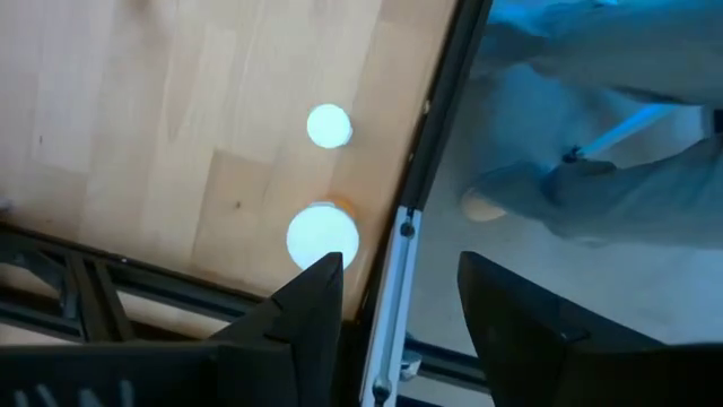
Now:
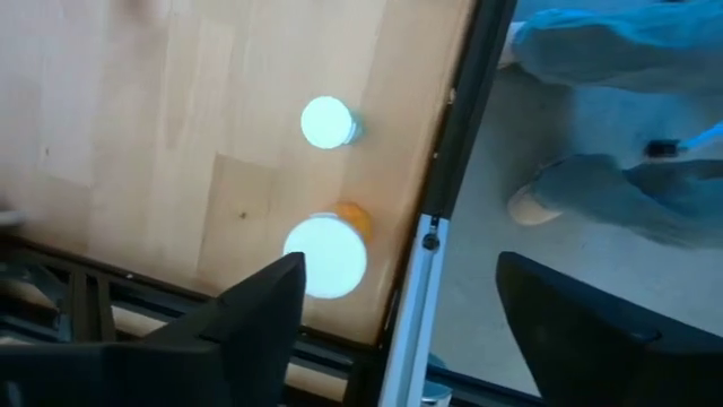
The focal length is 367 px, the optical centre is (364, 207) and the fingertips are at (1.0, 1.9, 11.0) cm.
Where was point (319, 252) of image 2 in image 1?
[318, 239]
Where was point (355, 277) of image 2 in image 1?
[350, 258]
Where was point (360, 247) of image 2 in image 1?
[355, 232]
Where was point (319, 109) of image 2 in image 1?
[322, 114]
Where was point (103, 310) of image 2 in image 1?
[108, 294]
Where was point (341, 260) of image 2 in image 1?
[337, 245]
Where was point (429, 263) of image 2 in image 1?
[406, 248]
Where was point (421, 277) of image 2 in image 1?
[400, 261]
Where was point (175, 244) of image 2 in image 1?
[170, 232]
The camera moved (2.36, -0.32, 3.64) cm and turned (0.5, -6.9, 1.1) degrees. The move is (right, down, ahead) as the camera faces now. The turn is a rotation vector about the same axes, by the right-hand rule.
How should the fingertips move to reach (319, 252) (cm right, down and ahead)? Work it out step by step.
In image 1: (318, 239)
Lens distortion: small
Without the rotation = (318, 239) rotated by (-0.5, 6.9, -1.1) degrees = (363, 242)
Parallax in x = 363 - 319 = 44 px
Pixels from centre = 363 - 364 = -1 px
Depth = (focal length * move right - pixels from centre * move ahead) / parallax = (367 * 2.36 - (-1) * 3.64) / 44 = (866.12 - (-3.64)) / 44 = 869.76 / 44 = 19.8 cm
Right of the camera = (x - centre x) * depth / focal length = (319 - 364) * 19.8 / 367 = -2.4 cm
Down from the camera = (y - centre y) * depth / focal length = (252 - 207) * 19.8 / 367 = 2.4 cm
Offset = (right, down, depth) - fingertips = (-2.4, 2.4, 19.8) - (1.0, 1.9, 11.0) = (-3.4, 0.5, 8.8) cm
If I closed now, would that point be between the fingertips? no
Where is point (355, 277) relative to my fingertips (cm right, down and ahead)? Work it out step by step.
In image 1: (350, 258)
Lens distortion: small
Without the rotation = (350, 258) rotated by (-0.5, 6.9, -1.1) degrees = (395, 261)
Parallax in x = 395 - 355 = 40 px
Pixels from centre = 395 - 364 = 31 px
Depth = (focal length * move right - pixels from centre * move ahead) / parallax = (367 * 2.36 - 31 * 3.64) / 40 = (866.12 - 112.84) / 40 = 753.28 / 40 = 18.8 cm
Right of the camera = (x - centre x) * depth / focal length = (355 - 364) * 18.8 / 367 = -0.5 cm
Down from the camera = (y - centre y) * depth / focal length = (277 - 207) * 18.8 / 367 = 3.6 cm
Offset = (right, down, depth) - fingertips = (-0.5, 3.6, 18.8) - (1.0, 1.9, 11.0) = (-1.5, 1.7, 7.8) cm
If I closed now, would that point be between the fingertips? no
